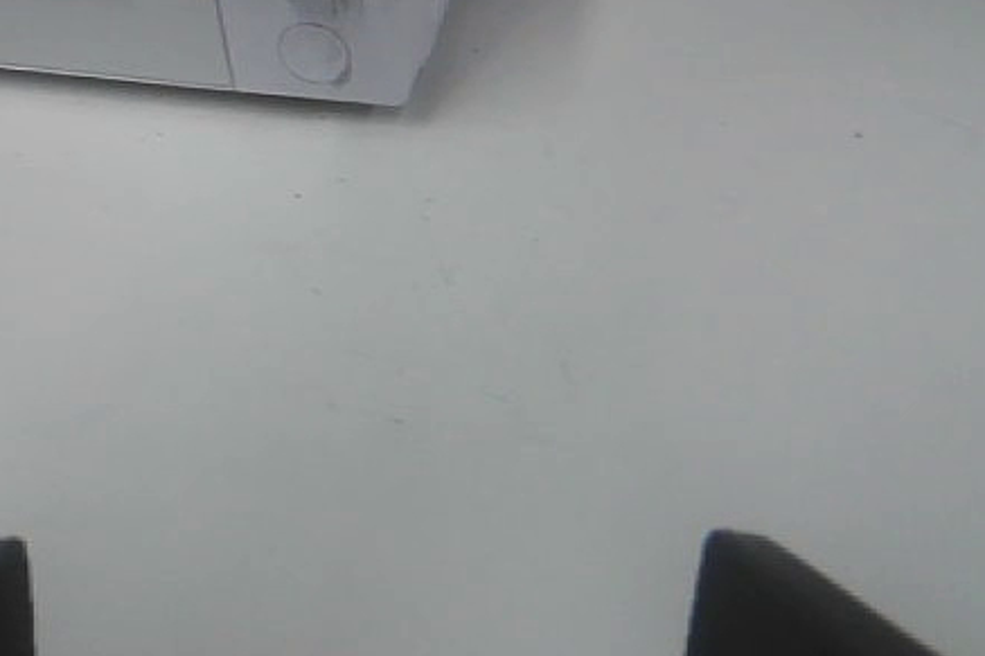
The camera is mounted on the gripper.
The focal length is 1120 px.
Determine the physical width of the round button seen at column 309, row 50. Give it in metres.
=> I'd say 0.034 metres.
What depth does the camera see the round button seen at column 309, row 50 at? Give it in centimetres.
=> About 54.9 centimetres.
